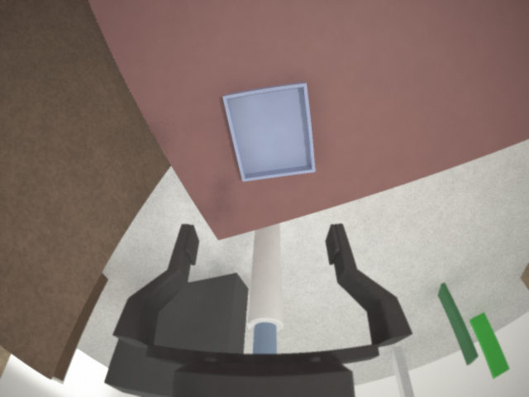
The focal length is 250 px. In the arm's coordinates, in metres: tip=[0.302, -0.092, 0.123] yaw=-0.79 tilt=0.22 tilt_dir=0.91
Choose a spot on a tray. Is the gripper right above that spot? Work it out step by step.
Tray: at (271, 131)
Going straight down, the gripper lands at: (267, 120)
Error right in the picture ≈ 0.006 m
Error up in the picture ≈ -0.014 m
Picture right, in the arm's axes = (cos(yaw), sin(yaw)) = (cos(-0.79), sin(-0.79)) = (0.704, -0.710)
Picture up, in the arm's axes = (-sin(yaw), cos(yaw)) = (0.710, 0.704)
Move = error right · picture right + error up · picture up = 0.006 · (0.704, -0.710) + (-0.014) · (0.710, 0.704) = (-0.006, -0.014) m
Goal = tip + move = (0.302, -0.092) + (-0.006, -0.014) = (0.296, -0.106) m
Length of the move = √((-0.006)² + (-0.014)²) = 0.015 m
Lined up (within 0.02 m)? 0.015 < 0.02, so yes
